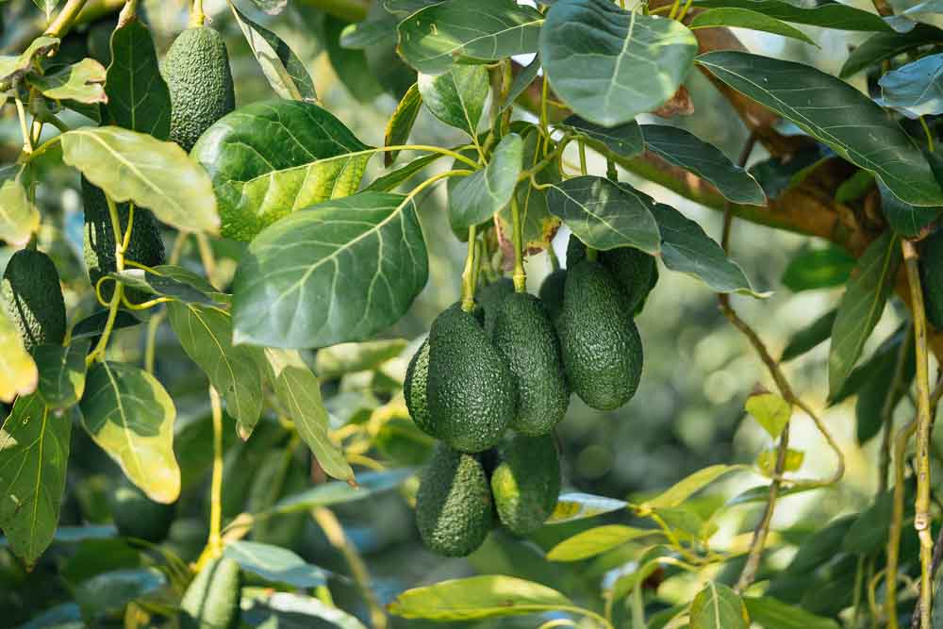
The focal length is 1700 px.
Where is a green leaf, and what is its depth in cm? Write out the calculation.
Pixel: (331, 273)
Opposite edges: (235, 320), (421, 229)
Apparent size = sqrt((421 - 235)^2 + (320 - 229)^2) = 207 px
Real size ≈ 12.9 cm
Distance = focal length * real size / apparent size = 1700 * 12.9 / 207 = 105.9 cm
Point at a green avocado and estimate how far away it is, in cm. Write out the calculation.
Pixel: (599, 339)
Opposite edges: (584, 259), (612, 408)
Apparent size = sqrt((612 - 584)^2 + (408 - 259)^2) = 152 px
Real size ≈ 10.4 cm
Distance = focal length * real size / apparent size = 1700 * 10.4 / 152 = 116.3 cm
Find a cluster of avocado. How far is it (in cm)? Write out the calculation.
Pixel: (520, 390)
Opposite edges: (423, 540), (619, 249)
Apparent size = sqrt((619 - 423)^2 + (540 - 249)^2) = 351 px
Real size ≈ 24.3 cm
Distance = focal length * real size / apparent size = 1700 * 24.3 / 351 = 117.7 cm
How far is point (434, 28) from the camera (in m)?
1.12
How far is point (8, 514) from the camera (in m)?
1.15
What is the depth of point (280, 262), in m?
1.04
